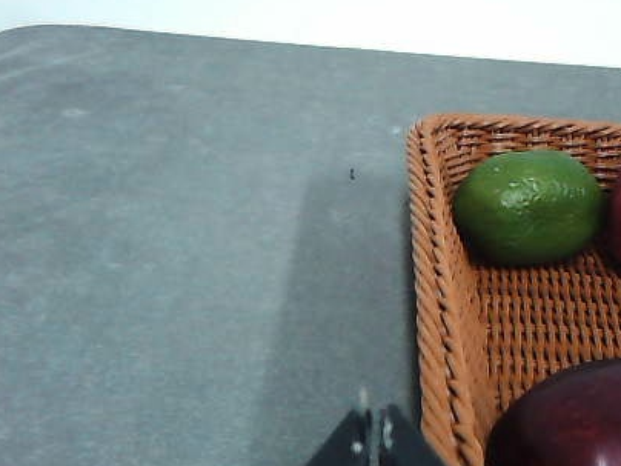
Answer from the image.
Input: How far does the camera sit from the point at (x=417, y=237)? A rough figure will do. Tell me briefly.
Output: 281 mm, roughly.
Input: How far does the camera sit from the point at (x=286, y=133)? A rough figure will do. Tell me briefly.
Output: 529 mm, roughly.
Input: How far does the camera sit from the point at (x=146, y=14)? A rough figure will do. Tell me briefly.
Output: 732 mm, roughly.
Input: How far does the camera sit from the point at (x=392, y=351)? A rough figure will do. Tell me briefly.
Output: 313 mm, roughly.
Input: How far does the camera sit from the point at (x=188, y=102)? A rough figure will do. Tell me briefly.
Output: 573 mm, roughly.
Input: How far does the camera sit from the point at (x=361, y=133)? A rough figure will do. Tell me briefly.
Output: 533 mm, roughly.
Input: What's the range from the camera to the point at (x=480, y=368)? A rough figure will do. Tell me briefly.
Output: Somewhere near 275 mm.
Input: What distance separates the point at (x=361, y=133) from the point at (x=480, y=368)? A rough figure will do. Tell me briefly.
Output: Around 291 mm, point to point.
